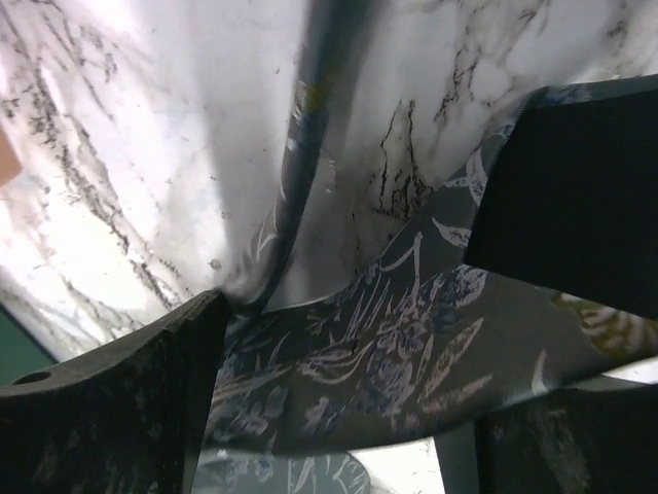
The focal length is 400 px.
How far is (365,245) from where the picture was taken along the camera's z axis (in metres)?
0.15

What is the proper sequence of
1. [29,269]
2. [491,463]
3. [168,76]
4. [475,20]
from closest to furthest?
[491,463], [475,20], [168,76], [29,269]

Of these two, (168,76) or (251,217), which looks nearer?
(168,76)

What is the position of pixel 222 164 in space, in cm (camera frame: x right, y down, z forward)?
(-3.6, -2.8, 13.4)

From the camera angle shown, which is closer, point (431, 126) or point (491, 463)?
point (491, 463)

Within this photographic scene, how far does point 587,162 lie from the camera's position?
0.316ft

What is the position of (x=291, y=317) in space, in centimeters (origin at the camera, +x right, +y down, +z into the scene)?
(-1.7, 2.8, 16.5)

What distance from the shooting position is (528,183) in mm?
103

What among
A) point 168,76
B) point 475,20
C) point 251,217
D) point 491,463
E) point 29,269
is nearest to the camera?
point 491,463

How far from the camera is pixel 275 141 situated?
0.409ft

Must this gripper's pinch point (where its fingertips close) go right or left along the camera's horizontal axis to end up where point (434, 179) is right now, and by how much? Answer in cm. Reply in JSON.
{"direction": "right", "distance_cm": 3.7}

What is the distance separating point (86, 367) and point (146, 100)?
0.09 m

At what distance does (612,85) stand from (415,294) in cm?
7.0

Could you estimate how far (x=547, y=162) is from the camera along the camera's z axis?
0.10 m

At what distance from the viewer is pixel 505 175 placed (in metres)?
0.11

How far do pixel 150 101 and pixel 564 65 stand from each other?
0.379ft

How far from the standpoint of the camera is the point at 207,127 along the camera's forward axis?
4.95 inches

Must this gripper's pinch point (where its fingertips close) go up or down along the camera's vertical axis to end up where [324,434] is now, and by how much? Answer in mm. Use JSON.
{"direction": "down", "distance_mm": 28}

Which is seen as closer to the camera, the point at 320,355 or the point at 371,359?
the point at 371,359

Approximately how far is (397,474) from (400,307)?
0.715 feet

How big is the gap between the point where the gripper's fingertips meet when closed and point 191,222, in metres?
0.06

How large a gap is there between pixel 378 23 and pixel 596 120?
5.8 centimetres

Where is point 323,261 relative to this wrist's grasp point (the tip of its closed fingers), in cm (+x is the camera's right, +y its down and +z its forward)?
(0.2, -1.5, 0.6)

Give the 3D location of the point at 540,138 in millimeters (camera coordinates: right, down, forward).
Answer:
(53, -29, 103)

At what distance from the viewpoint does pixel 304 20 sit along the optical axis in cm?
10.1

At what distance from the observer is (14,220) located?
17.2 centimetres

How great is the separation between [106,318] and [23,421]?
185 millimetres
